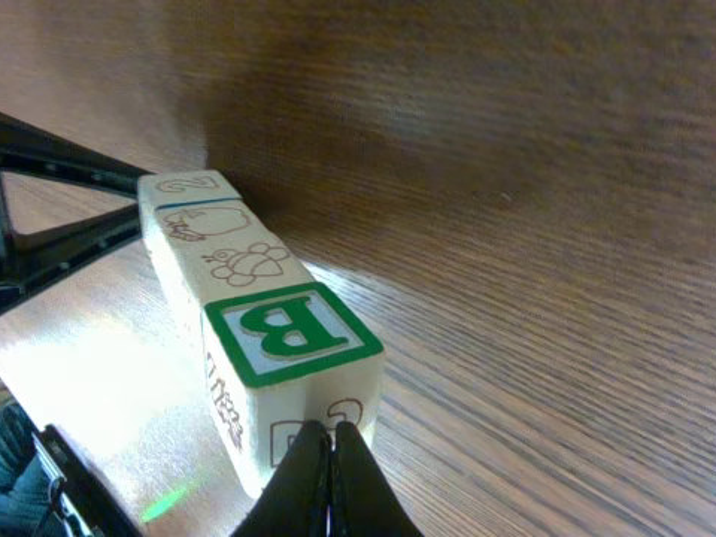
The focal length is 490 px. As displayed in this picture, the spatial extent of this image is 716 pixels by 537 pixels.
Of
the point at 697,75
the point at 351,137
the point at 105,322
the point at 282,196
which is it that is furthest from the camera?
the point at 105,322

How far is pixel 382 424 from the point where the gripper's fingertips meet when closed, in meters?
0.076

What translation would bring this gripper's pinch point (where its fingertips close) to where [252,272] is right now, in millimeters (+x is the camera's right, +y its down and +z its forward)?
(-20, -34, 26)

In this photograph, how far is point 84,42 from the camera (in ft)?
0.742

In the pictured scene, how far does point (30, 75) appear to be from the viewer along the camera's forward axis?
28.1cm

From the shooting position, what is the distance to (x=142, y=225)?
169 millimetres

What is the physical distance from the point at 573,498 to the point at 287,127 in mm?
133

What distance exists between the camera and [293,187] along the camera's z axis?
0.527 feet

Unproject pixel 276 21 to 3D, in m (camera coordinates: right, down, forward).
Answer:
(-0.025, -0.075, 0.144)

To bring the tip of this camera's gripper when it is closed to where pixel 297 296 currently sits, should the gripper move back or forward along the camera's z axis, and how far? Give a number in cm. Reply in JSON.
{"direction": "forward", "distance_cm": 1.8}

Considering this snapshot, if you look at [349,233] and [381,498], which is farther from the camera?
[349,233]

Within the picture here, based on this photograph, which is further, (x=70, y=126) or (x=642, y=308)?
(x=70, y=126)

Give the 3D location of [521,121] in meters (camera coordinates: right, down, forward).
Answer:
(0.036, -0.032, 0.108)

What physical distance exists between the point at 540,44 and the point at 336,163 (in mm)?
64

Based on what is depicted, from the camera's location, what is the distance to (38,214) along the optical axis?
348 mm

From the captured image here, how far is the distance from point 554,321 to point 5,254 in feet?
0.554

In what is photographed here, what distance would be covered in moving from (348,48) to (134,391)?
0.929 ft

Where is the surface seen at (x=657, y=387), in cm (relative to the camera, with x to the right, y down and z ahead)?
(6.3, 2.5, 10.7)

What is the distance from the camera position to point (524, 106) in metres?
0.107

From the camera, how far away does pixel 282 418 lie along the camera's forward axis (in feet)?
0.299

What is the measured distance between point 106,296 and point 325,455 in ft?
0.889

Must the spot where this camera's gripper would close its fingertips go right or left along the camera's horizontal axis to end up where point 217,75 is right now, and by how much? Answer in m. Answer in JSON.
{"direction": "left", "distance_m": 0.044}

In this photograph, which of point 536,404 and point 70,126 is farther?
point 70,126

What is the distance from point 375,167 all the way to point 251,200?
0.196ft

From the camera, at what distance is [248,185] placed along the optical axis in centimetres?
17.6

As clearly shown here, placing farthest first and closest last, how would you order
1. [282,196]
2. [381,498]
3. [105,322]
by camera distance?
[105,322] > [282,196] > [381,498]

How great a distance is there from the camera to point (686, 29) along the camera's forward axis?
87 mm
